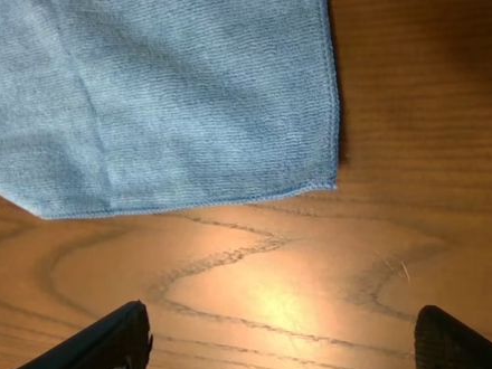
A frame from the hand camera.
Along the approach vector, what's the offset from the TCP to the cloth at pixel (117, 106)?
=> 6.0 in.
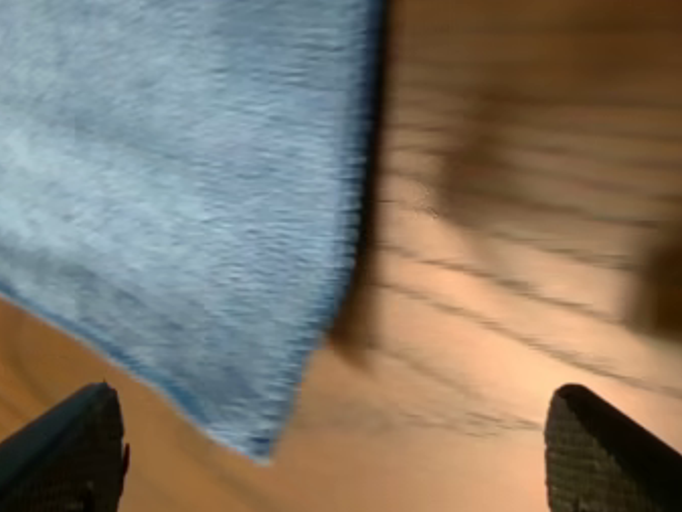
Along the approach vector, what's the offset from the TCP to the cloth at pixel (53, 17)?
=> 3.7 in.
